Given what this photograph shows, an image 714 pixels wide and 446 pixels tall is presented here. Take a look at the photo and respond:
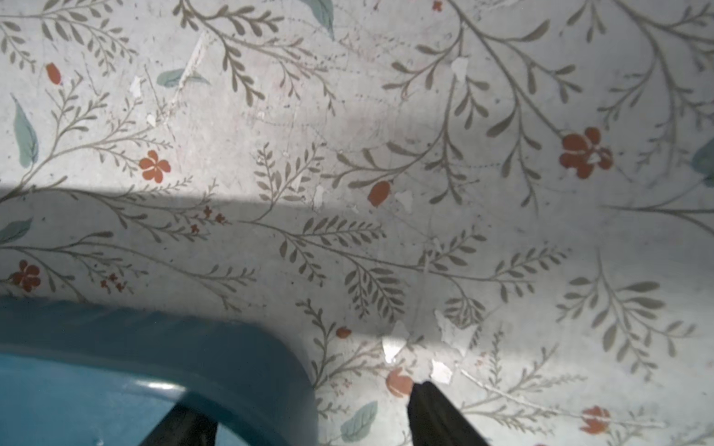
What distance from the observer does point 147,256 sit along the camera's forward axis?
5.31 inches

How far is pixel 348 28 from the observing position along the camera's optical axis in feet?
0.42

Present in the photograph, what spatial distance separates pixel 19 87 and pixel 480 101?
8.18 inches

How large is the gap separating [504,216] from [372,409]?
99mm

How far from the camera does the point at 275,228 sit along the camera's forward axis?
13.5 centimetres

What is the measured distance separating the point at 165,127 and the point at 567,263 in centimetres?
18.0

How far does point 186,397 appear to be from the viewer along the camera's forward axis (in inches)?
3.03

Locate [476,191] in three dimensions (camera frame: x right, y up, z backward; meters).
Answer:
(0.048, 0.012, -0.135)

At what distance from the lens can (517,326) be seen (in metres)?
0.14

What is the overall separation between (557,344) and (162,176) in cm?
18.6

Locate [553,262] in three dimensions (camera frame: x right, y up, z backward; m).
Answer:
(0.079, -0.015, -0.139)

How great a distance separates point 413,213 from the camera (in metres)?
0.14

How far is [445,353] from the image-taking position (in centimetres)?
14.2

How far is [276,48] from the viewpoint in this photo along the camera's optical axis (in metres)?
0.13

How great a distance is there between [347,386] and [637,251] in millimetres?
130

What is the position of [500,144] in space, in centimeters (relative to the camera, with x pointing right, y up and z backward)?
(5.7, 2.9, -13.3)

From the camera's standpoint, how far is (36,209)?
0.13 metres

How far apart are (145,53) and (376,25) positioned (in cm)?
10.1
